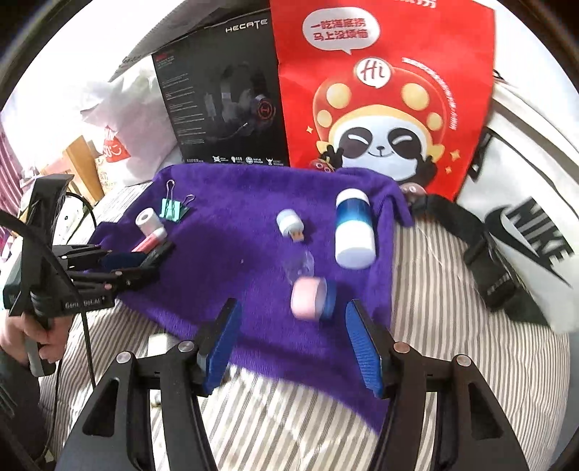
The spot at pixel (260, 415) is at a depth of 130 mm.
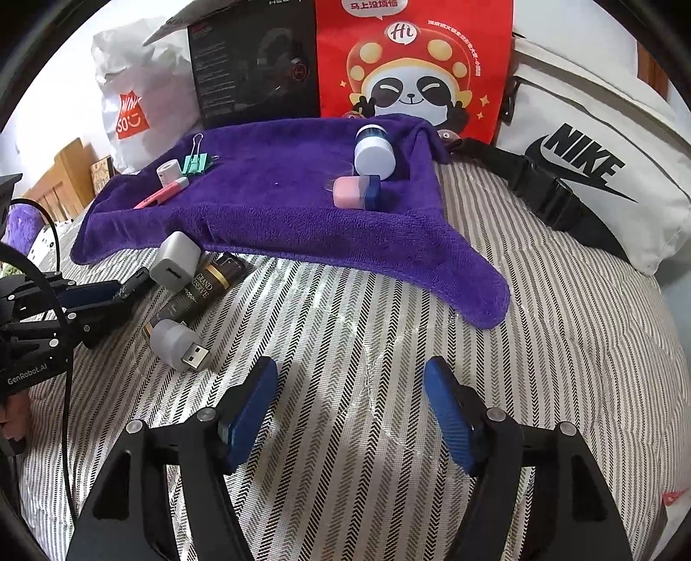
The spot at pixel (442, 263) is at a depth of 131 mm.
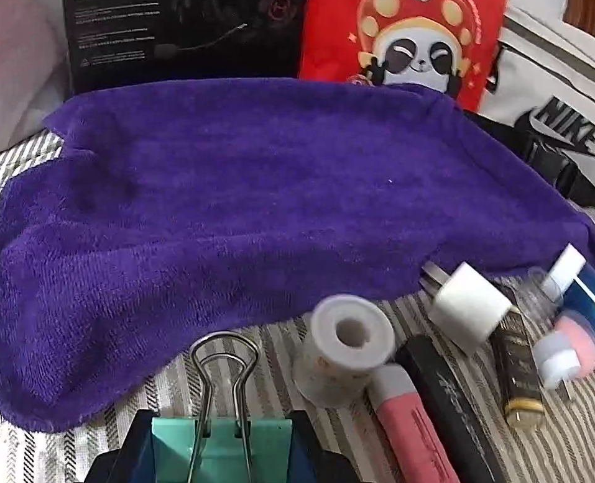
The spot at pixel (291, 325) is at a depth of 153 mm.
